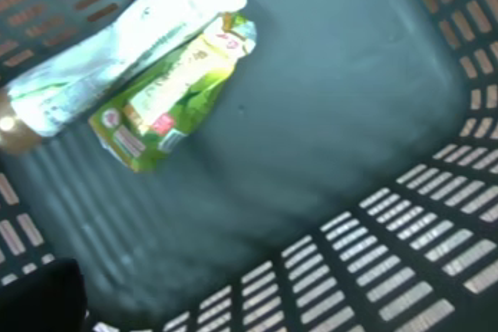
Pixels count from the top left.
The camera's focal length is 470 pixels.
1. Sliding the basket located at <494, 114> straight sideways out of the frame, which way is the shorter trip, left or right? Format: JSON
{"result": "right"}
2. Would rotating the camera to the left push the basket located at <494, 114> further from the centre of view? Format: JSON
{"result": "yes"}
